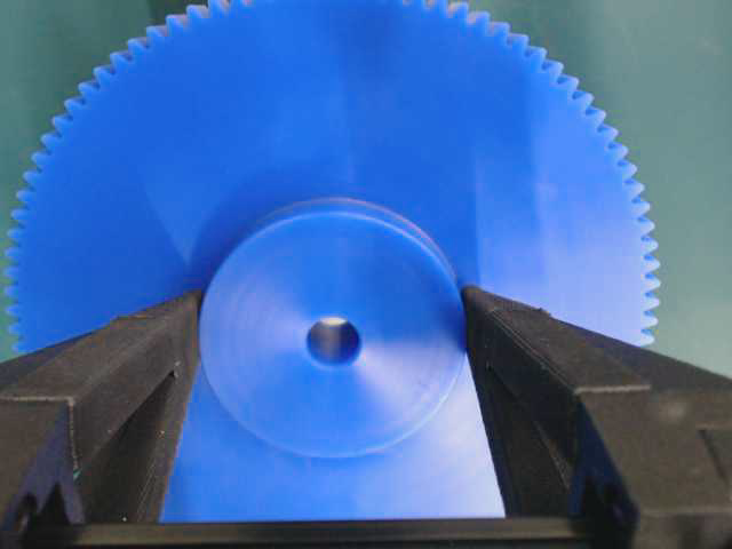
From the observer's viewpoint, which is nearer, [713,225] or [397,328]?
[397,328]

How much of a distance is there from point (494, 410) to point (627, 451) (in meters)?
0.052

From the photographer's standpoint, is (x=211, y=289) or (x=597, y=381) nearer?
(x=597, y=381)

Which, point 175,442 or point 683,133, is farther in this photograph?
point 683,133

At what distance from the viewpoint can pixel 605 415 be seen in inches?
3.58

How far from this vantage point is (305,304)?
14.2 cm

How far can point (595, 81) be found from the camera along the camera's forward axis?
11.24 inches

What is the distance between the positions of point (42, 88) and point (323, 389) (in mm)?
225

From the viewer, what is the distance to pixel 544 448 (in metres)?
0.127

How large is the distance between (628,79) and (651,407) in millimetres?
225

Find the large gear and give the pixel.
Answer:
[332,149]

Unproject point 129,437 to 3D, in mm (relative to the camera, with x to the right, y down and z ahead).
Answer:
(-41, 31, 134)

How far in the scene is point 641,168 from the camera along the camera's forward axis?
0.291m

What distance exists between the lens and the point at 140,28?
11.59 inches

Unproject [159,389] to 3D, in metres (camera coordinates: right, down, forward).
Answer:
(-0.037, 0.023, 0.141)

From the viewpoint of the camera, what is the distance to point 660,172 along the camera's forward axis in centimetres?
29.1

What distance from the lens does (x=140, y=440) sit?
13.4 centimetres

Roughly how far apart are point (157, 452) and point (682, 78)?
0.247 m
